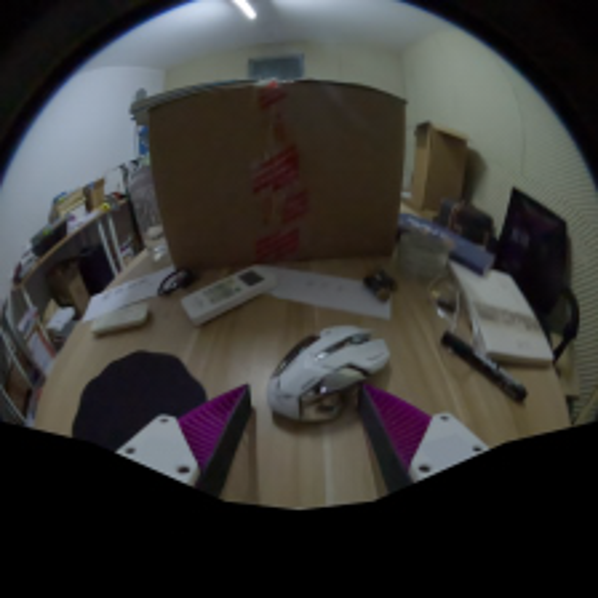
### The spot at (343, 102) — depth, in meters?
0.245 m.

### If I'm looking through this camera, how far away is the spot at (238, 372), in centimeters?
22.3 cm.

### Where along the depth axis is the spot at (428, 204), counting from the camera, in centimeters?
166.1 cm.

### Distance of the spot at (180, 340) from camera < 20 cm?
No.

